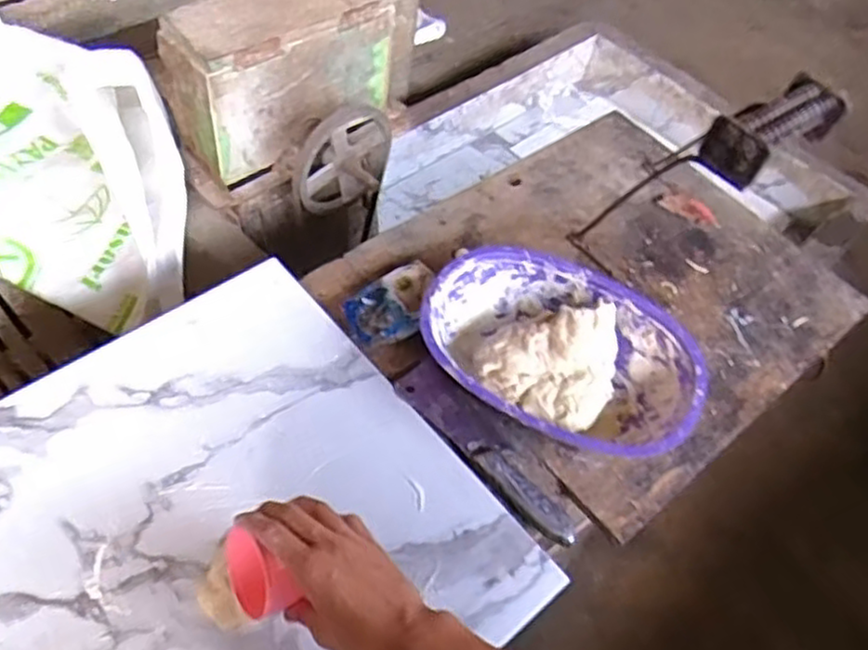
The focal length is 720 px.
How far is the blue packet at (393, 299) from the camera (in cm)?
84.4
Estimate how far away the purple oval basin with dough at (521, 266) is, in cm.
80.7
